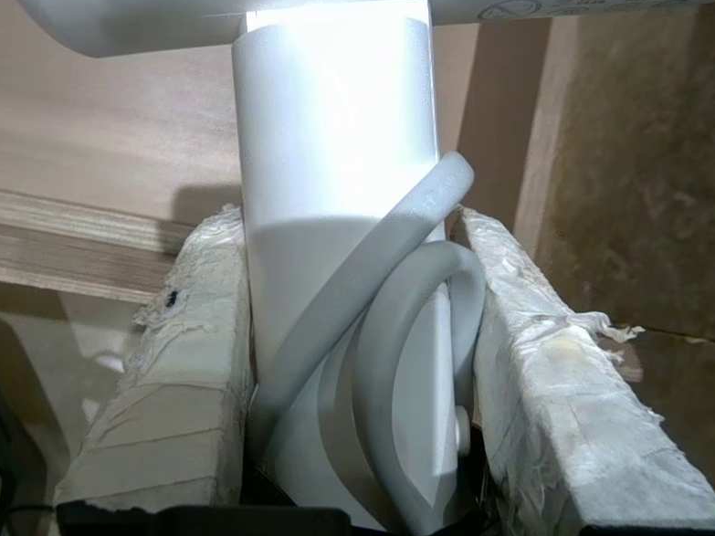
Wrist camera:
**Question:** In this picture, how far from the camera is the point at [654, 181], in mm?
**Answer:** 438mm

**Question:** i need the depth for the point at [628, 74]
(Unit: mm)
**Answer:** 484mm

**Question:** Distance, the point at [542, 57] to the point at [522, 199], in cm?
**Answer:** 9.0cm

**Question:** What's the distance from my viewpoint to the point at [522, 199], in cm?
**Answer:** 37.0cm

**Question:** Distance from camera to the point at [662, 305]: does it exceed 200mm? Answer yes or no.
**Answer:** yes

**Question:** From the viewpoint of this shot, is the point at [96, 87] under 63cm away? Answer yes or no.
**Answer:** yes

